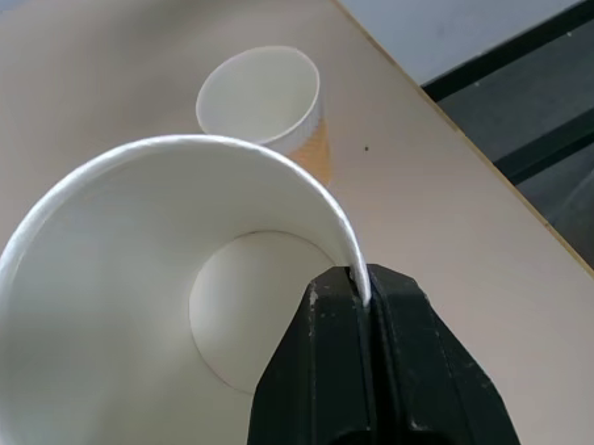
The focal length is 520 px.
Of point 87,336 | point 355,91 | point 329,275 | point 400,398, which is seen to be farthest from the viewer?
point 355,91

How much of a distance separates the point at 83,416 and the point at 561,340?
24.1 centimetres

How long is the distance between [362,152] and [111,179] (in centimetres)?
26.3

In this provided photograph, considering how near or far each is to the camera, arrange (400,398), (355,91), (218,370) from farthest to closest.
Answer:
(355,91), (218,370), (400,398)

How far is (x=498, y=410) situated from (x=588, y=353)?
235 millimetres

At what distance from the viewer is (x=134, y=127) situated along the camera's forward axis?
0.40 metres

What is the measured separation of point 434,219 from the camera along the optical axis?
0.31 meters

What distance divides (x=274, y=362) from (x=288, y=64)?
0.24 meters

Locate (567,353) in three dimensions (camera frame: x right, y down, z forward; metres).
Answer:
(0.138, 0.067, 0.260)

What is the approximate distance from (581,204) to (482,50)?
0.76 m

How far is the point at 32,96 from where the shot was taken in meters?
0.46

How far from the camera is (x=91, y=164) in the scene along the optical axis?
0.09m

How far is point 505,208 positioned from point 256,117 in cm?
15.4

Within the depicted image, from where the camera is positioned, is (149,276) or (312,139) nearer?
(149,276)

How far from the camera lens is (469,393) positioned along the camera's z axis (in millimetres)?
63

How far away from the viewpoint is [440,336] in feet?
0.23

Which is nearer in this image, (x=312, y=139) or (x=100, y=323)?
(x=100, y=323)

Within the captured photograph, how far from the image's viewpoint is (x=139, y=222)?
4.74 inches

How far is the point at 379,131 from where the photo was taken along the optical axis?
1.153 ft

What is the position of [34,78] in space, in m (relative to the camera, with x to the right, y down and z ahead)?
(-0.236, -0.130, 0.469)

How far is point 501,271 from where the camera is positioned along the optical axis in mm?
288

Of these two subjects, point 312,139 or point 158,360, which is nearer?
point 158,360

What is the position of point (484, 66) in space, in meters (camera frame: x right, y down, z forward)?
(0.414, -0.346, 1.155)
